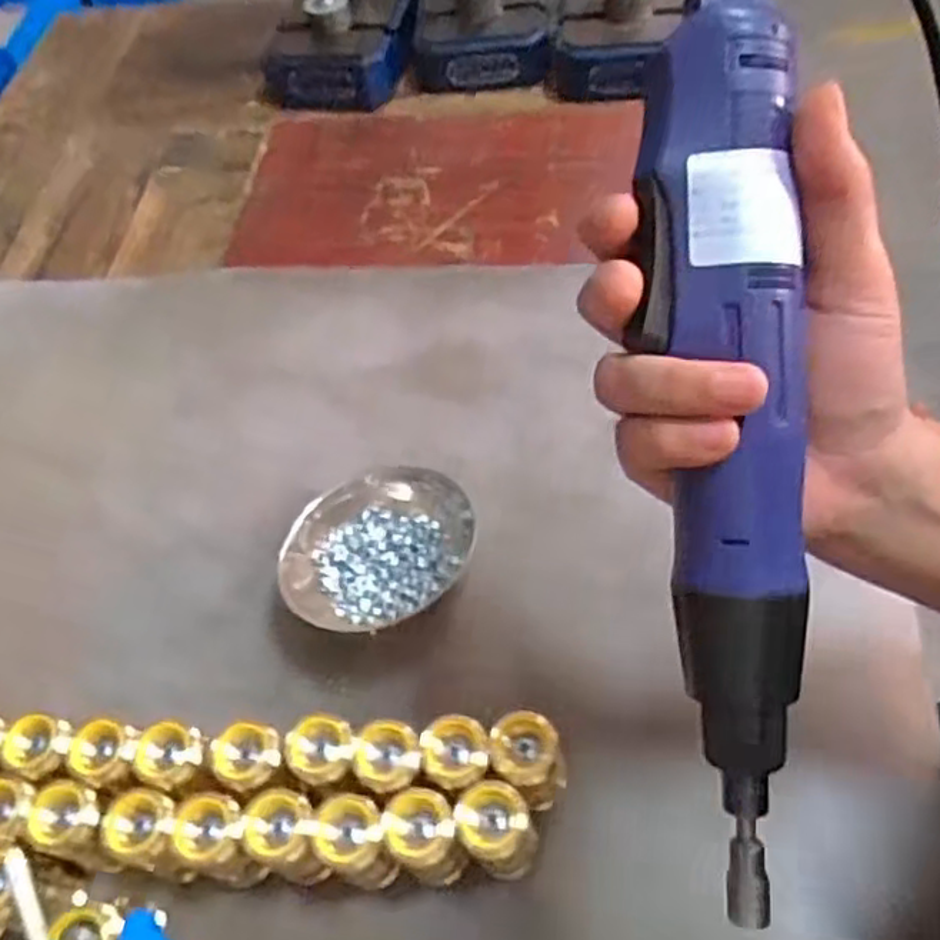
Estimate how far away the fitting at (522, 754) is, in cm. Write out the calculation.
Opposite edges: (531, 710), (532, 809)
True size ≈ 4.6 cm
Apparent size = √((532 − 531)² + (809 − 710)²) = 99 px
Focal length ≈ 860 px
Distance = focal length × true size ÷ apparent size = 860 × 4.6 ÷ 99 = 40.0 cm
